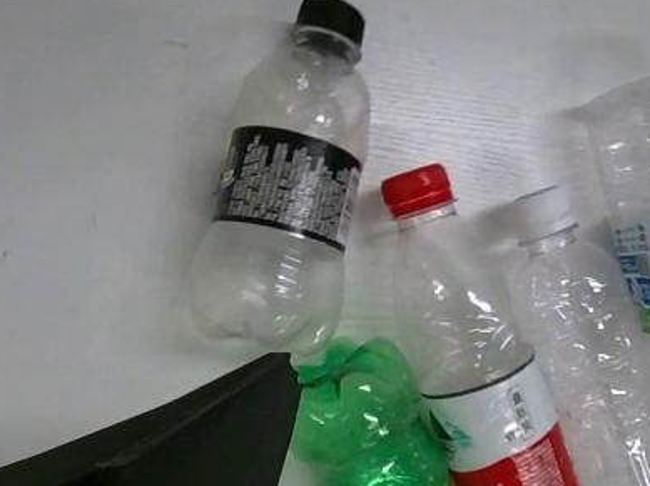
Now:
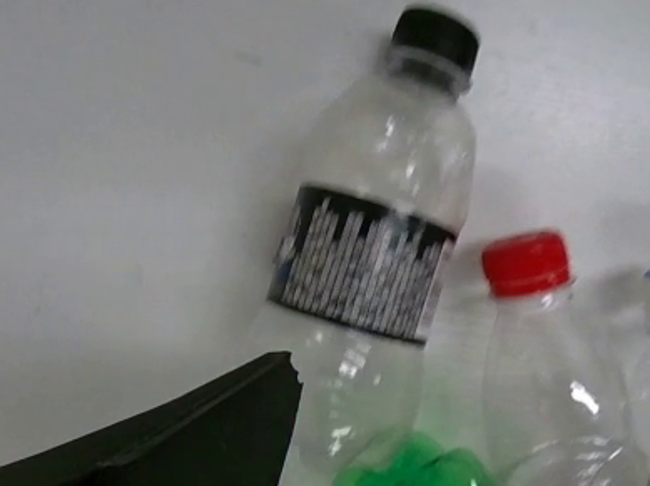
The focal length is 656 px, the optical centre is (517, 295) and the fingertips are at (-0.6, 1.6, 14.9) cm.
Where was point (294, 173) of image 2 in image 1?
[220, 134]
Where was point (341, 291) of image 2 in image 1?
[275, 202]
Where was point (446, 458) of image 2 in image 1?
[368, 345]
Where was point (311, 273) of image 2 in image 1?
[250, 190]
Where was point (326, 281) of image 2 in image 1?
[263, 195]
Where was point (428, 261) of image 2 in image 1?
[341, 181]
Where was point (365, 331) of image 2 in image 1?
[296, 232]
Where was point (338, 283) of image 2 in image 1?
[272, 196]
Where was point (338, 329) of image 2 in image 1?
[275, 232]
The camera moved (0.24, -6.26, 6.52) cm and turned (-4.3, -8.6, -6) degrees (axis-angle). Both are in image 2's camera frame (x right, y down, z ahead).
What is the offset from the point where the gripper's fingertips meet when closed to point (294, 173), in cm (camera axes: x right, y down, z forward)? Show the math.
Match in image 1: (220, 134)
Lens distortion: small
Corrected for the turn = (220, 134) rotated by (4.3, 8.6, 6) degrees = (347, 66)
Disparity in y = 66 - 173 = -107 px
Pixels from centre = 66 - 295 = -229 px
Depth = (focal length * move down - pixels from centre * move ahead) / disparity = (656 * (-6.26) - (-229) * 6.52) / (-107) = (-4106.56 - (-1493.08)) / (-107) = -2613.48 / (-107) = 24.4 cm
Right of the camera = (x - centre x) * depth / focal length = (294 - 517) * 24.4 / 656 = -8.3 cm
Down from the camera = (y - centre y) * depth / focal length = (173 - 295) * 24.4 / 656 = -4.5 cm
From the fingertips = (right, down, depth) - fingertips = (-8.3, -4.5, 24.4) - (-0.6, 1.6, 14.9) = (-7.7, -6.1, 9.5) cm
Would the fingertips close on that exact spot? no
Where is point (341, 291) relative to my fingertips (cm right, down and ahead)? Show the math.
Match in image 1: (275, 202)
Lens distortion: small
Corrected for the turn = (275, 202) rotated by (4.3, 8.6, 6) degrees = (392, 137)
Disparity in y = 137 - 291 = -154 px
Pixels from centre = 137 - 295 = -158 px
Depth = (focal length * move down - pixels from centre * move ahead) / disparity = (656 * (-6.26) - (-158) * 6.52) / (-154) = (-4106.56 - (-1030.16)) / (-154) = -3076.4 / (-154) = 20.0 cm
Right of the camera = (x - centre x) * depth / focal length = (341 - 517) * 20.0 / 656 = -5.4 cm
Down from the camera = (y - centre y) * depth / focal length = (291 - 295) * 20.0 / 656 = -0.1 cm
From the fingertips = (right, down, depth) - fingertips = (-5.4, -0.1, 20.0) - (-0.6, 1.6, 14.9) = (-4.8, -1.7, 5.1) cm
Would the fingertips close on that exact spot? no
